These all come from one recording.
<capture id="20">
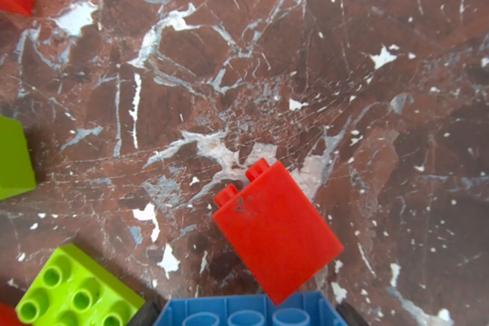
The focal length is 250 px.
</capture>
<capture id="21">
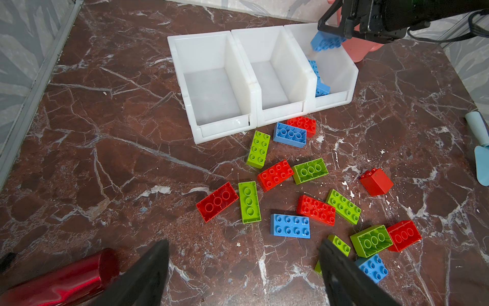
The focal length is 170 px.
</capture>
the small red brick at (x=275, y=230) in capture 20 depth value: 93 mm.
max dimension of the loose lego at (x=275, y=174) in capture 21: 64 mm.
